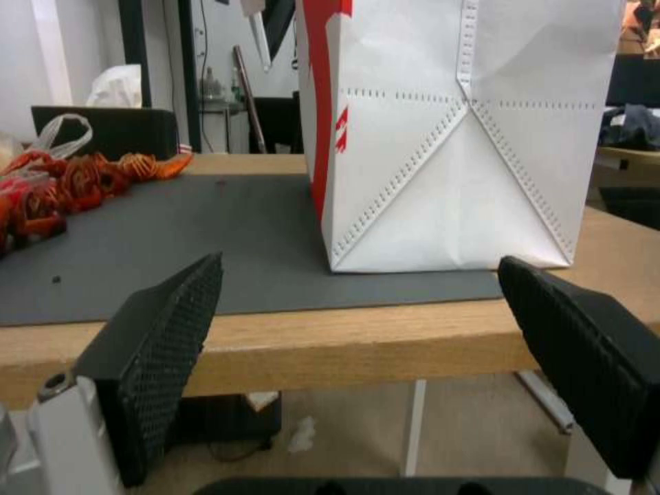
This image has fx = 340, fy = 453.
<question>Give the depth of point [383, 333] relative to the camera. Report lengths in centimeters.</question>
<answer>18.8cm</answer>
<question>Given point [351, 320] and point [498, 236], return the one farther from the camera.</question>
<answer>point [498, 236]</answer>
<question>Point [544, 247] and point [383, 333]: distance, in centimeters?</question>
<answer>15.5cm</answer>
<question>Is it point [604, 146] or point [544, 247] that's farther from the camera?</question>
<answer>point [604, 146]</answer>
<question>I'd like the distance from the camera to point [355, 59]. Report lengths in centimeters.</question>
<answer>20.9cm</answer>
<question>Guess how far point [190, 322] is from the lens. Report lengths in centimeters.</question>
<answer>9.6cm</answer>
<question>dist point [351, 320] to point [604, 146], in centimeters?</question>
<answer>124.2cm</answer>
